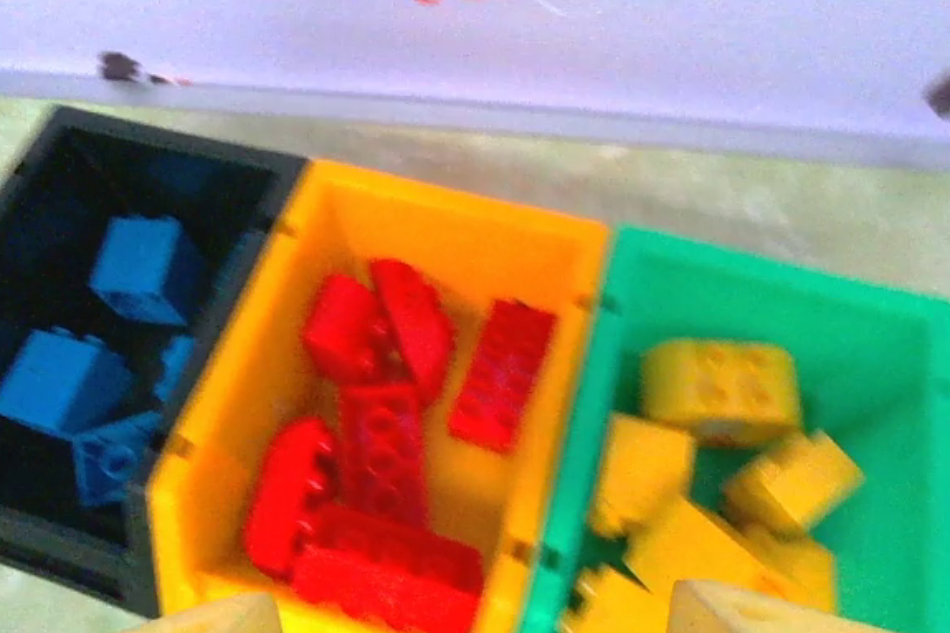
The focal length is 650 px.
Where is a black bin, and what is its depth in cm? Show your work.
Position in the image: (15, 483)
Edge pixels: (7, 563), (150, 127)
Span in pixels = √((150 - 7)² + (563 - 127)²) = 459 px
Actual span ≈ 18.1 cm
Depth = focal length × actual span / span in pixels = 650 × 18.1 / 459 = 25.6 cm
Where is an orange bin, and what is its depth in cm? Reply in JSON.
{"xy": [427, 240], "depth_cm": 26.4}
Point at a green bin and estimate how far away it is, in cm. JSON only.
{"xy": [904, 514], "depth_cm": 20.3}
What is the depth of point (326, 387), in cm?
29.4
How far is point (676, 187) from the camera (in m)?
0.339
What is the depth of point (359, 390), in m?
0.269
